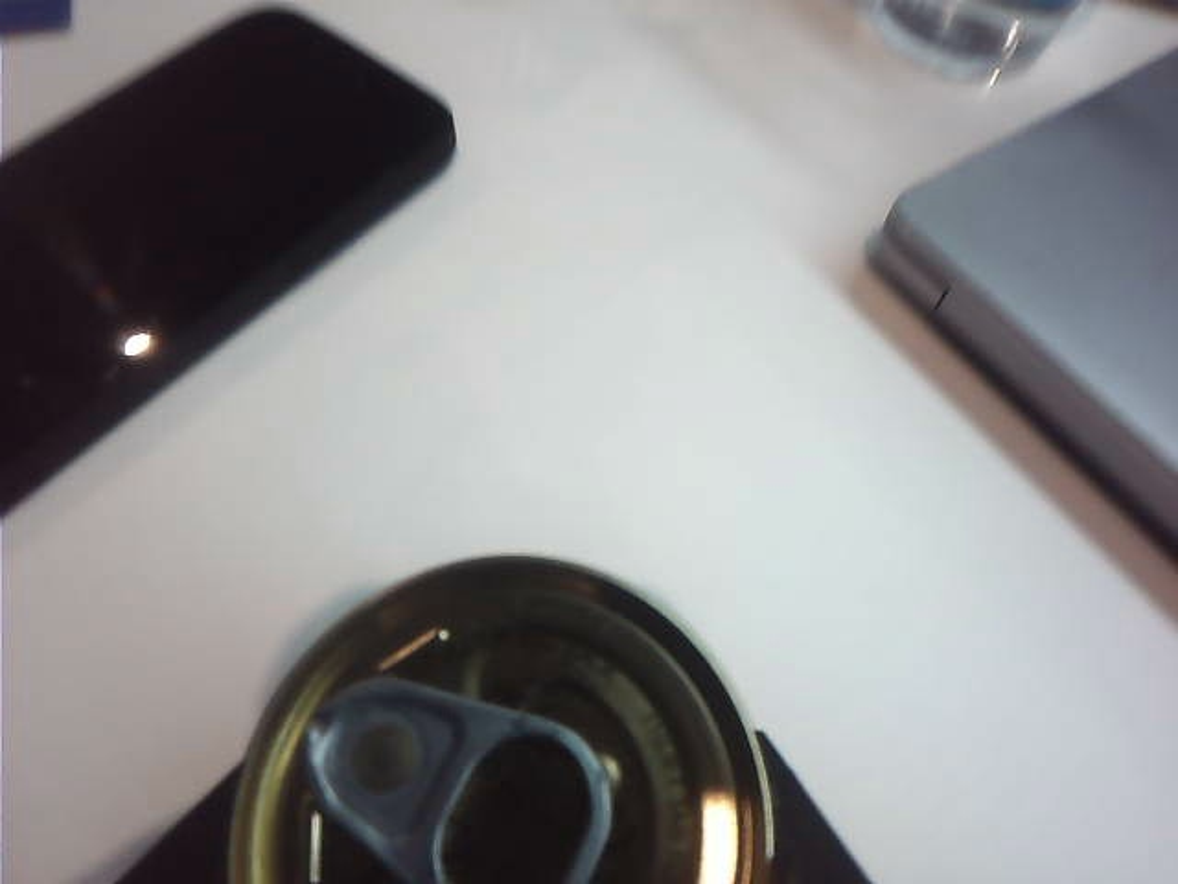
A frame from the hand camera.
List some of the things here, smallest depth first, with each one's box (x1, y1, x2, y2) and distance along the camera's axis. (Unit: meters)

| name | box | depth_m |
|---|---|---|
| dark blue object | [306, 678, 611, 884] | 0.084 |
| gray laptop | [871, 52, 1178, 552] | 0.194 |
| black smartphone | [0, 9, 455, 514] | 0.201 |

